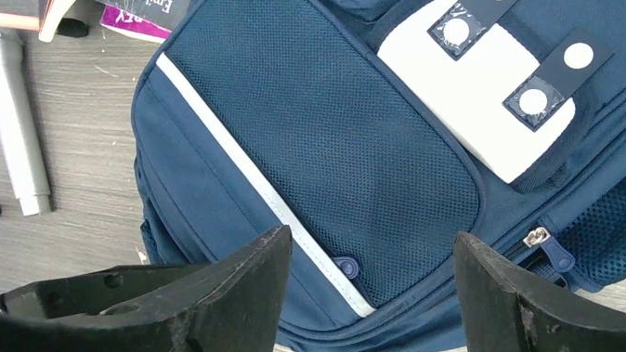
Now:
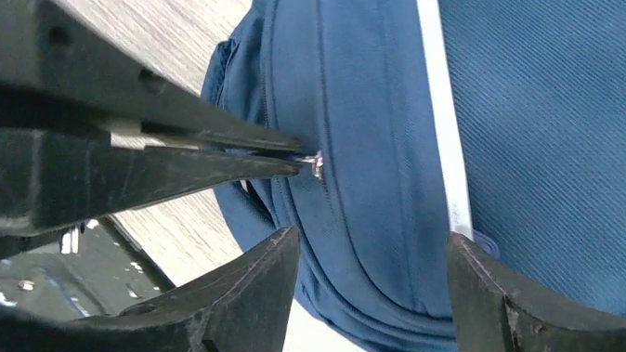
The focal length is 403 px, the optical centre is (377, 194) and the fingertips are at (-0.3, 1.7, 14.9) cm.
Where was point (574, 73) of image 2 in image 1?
[332, 111]
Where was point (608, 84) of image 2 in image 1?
[355, 105]
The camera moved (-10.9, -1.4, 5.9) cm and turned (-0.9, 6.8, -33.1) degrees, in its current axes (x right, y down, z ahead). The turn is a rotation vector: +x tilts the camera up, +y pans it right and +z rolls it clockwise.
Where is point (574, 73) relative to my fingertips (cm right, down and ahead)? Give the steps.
In image 1: (332, 111)
Lens distortion: small
Corrected for the turn = (332, 111) rotated by (0.9, -6.8, 33.1) degrees = (341, 79)
Shift in x = 341 - 574 = -233 px
Pixels from centre = 341 - 377 = -36 px
Depth = (focal length · move right - pixels from centre · move ahead) / shift = (403 · (-10.9) - (-36) · 5.9) / (-233) = (-4392.7 - (-212.4)) / (-233) = -4180.3 / (-233) = 17.9 cm
Right of the camera = (x - centre x) · depth / focal length = (574 - 377) · 17.9 / 403 = 8.8 cm
Down from the camera = (y - centre y) · depth / focal length = (73 - 194) · 17.9 / 403 = -5.4 cm
From the fingertips = (right, down, depth) - fingertips = (8.8, -5.4, 17.9) - (-0.3, 1.7, 14.9) = (9.1, -7.1, 3.0) cm
Between the fingers? no
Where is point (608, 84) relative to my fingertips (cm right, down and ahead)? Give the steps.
In image 1: (355, 105)
Lens distortion: small
Corrected for the turn = (355, 105) rotated by (0.9, -6.8, 33.1) degrees = (364, 87)
Shift in x = 364 - 608 = -244 px
Pixels from centre = 364 - 377 = -13 px
Depth = (focal length · move right - pixels from centre · move ahead) / shift = (403 · (-10.9) - (-13) · 5.9) / (-244) = (-4392.7 - (-76.7)) / (-244) = -4316 / (-244) = 17.7 cm
Right of the camera ≈ 10.3 cm
Down from the camera ≈ -4.9 cm
From the fingertips = (right, down, depth) - fingertips = (10.3, -4.9, 17.7) - (-0.3, 1.7, 14.9) = (10.6, -6.6, 2.8) cm
Between the fingers? no
